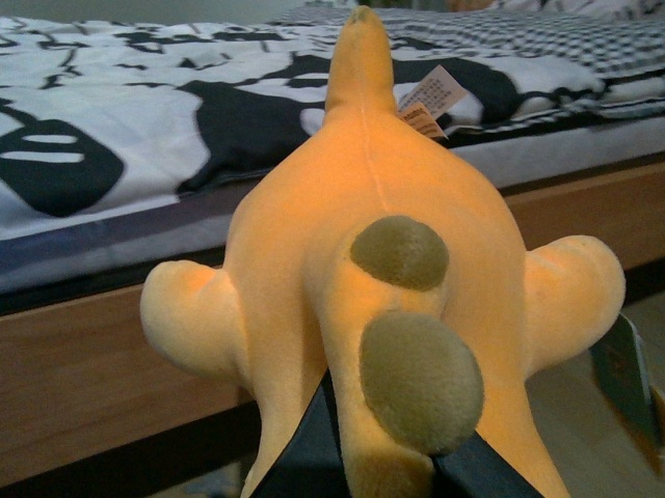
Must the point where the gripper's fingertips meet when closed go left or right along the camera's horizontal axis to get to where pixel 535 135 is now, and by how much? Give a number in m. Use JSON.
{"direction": "right", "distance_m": 0.186}

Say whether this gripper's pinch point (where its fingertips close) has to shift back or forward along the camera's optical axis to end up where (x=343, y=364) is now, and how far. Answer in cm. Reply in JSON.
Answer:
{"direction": "back", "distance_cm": 3.3}

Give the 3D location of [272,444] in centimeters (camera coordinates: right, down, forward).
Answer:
(-1.6, 5.0, 10.8)

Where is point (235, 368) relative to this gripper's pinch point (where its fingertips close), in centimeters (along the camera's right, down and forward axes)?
(-3.8, 1.4, 2.9)

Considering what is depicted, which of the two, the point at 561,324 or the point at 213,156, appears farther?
the point at 213,156

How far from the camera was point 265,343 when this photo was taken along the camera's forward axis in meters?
0.119

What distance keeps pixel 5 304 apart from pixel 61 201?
75 millimetres

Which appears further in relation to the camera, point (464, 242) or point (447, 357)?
point (464, 242)

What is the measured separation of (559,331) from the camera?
14.0 cm

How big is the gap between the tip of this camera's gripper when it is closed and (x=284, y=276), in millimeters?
32

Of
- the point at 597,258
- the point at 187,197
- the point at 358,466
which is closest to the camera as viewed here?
the point at 358,466

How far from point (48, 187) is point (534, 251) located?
0.247 m

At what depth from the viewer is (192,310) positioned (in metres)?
0.134

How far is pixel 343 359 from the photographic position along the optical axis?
0.068 meters

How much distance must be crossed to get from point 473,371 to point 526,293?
8.6cm

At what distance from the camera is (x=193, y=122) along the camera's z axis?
0.288 meters

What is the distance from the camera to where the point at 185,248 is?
0.261 m

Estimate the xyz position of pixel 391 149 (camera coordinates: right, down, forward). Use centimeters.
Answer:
(2.0, -3.5, 14.0)

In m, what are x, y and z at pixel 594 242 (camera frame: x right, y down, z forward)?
(0.106, -0.005, 0.166)

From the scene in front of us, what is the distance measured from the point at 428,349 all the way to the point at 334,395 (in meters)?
0.021

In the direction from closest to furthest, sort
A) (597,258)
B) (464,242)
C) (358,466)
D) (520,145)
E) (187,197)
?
(358,466) < (464,242) < (597,258) < (187,197) < (520,145)

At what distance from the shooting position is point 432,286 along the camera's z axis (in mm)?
72

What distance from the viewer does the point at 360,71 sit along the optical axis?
163 millimetres

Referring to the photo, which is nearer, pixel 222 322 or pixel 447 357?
pixel 447 357

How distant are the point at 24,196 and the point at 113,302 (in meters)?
0.077

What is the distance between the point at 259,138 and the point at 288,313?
0.189 metres

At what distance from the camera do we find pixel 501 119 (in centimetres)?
38.2
